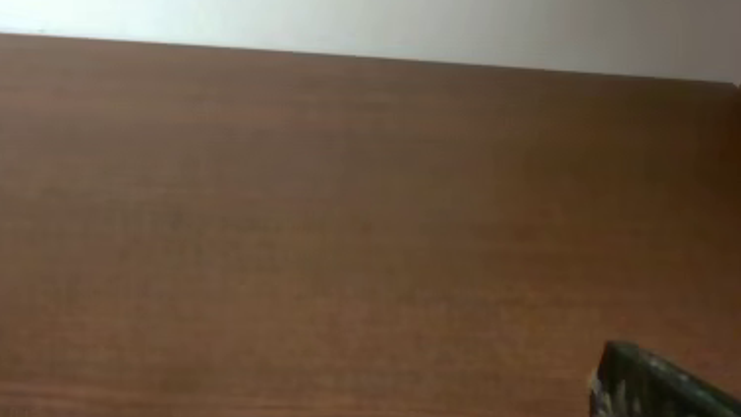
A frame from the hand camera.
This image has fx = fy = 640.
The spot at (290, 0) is 5.1 cm above the table.
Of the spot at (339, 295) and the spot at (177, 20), the spot at (339, 295) is lower.
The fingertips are 17.3 cm off the table.
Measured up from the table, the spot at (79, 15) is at 2.1 cm.
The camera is 25.0 cm above the table.
